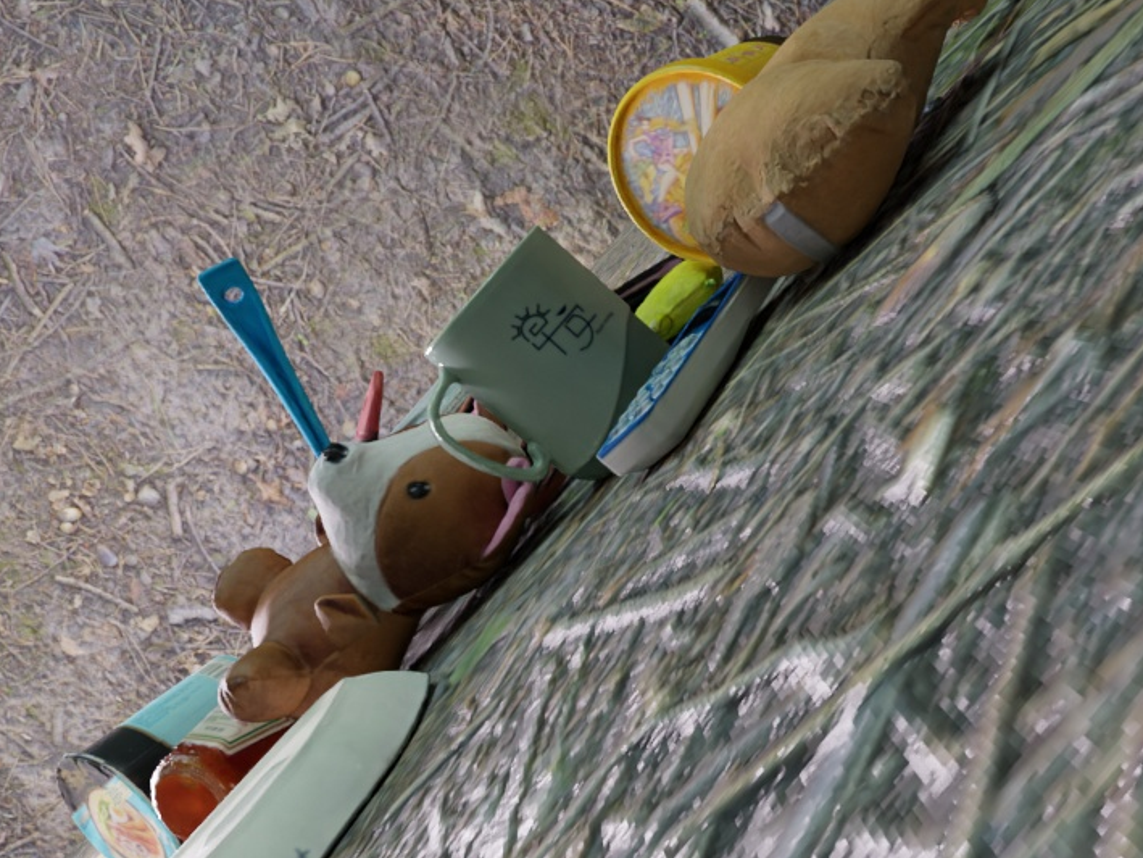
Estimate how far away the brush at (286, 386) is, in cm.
86.4
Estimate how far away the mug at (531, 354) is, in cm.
71.7
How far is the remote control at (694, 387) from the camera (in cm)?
66.0
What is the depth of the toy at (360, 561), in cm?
78.1
